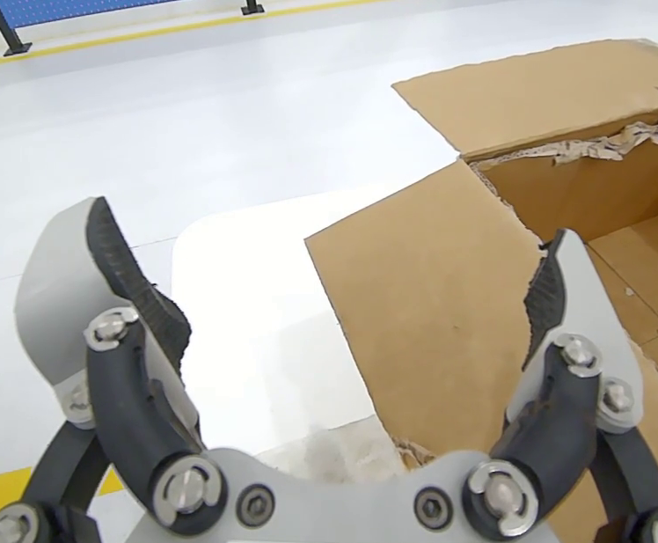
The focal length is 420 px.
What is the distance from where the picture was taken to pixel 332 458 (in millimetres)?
787

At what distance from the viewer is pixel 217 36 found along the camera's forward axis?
2.295m

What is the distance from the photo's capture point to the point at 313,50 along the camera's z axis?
2.126 m

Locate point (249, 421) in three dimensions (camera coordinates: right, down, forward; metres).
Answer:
(-0.149, 0.279, 0.834)

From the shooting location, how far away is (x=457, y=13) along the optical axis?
2361 mm

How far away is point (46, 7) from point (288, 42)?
1.479 metres

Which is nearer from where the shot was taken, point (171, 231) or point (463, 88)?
point (463, 88)

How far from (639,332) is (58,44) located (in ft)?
10.192

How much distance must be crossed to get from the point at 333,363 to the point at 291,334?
0.117m

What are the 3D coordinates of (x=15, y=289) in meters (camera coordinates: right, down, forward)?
(-0.958, 0.059, 1.298)

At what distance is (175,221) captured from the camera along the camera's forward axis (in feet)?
4.602

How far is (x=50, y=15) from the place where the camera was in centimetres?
230.6

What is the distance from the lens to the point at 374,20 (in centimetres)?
234.3

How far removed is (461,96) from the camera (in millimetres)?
320

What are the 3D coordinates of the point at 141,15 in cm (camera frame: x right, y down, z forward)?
(-118.7, -159.4, 245.1)

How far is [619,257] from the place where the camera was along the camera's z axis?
415 mm

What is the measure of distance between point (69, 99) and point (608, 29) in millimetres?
2929

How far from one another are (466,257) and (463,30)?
2.500m

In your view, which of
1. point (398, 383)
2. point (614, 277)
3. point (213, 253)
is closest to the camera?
point (398, 383)

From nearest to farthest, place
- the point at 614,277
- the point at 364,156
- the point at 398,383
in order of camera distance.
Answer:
the point at 398,383, the point at 614,277, the point at 364,156

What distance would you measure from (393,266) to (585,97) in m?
0.223

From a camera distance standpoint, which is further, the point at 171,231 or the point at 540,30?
the point at 540,30
